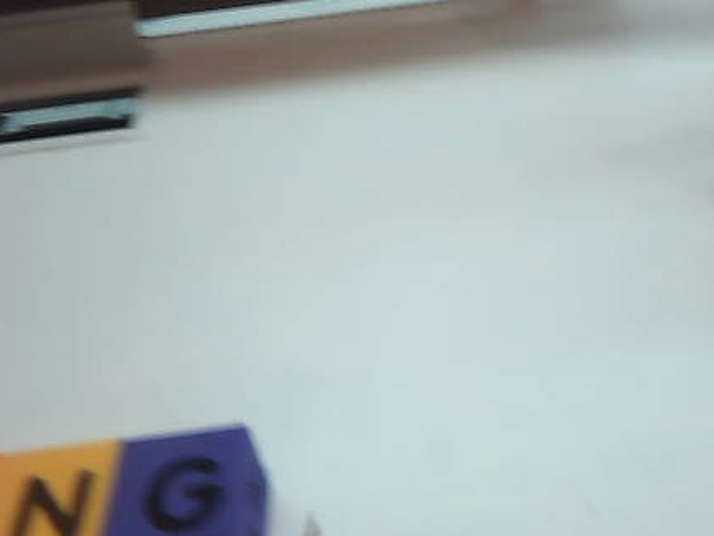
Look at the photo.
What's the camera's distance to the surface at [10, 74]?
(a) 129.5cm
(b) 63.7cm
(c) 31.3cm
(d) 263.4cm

b

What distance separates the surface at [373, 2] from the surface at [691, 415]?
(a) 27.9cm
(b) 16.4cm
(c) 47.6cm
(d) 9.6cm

c

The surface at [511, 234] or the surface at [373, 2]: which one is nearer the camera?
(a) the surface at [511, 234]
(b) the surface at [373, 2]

a

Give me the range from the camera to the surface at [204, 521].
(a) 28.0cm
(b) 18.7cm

a

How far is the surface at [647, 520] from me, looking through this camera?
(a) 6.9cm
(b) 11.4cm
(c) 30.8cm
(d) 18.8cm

c

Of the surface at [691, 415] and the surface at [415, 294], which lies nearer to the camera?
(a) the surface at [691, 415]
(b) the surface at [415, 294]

a

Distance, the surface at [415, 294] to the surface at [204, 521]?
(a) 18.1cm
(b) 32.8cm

a

